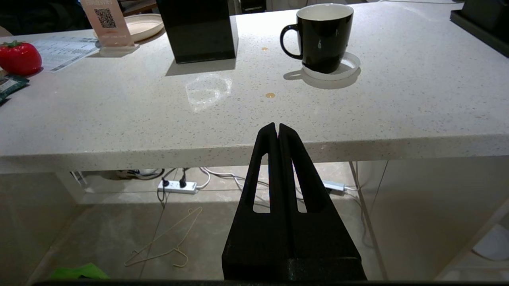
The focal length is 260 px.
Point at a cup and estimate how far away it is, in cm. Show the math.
Pixel: (324, 35)
Opposite edges: (285, 27), (348, 42)
Size in the image = sqrt((348 - 285)**2 + (42 - 27)**2) = 65 px
True size ~ 10.8 cm
Depth = focal length * true size / size in the image = 260 * 10.8 / 65 = 43.2 cm
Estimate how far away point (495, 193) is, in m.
0.412
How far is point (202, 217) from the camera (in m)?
1.282
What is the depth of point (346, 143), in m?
0.327
